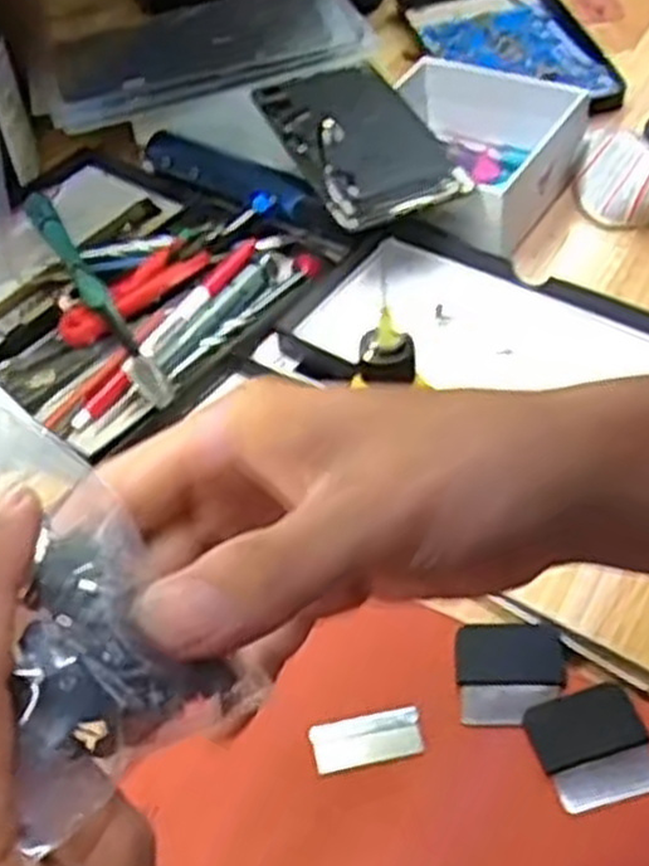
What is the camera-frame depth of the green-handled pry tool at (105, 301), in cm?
50.7
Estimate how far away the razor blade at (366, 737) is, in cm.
36.5
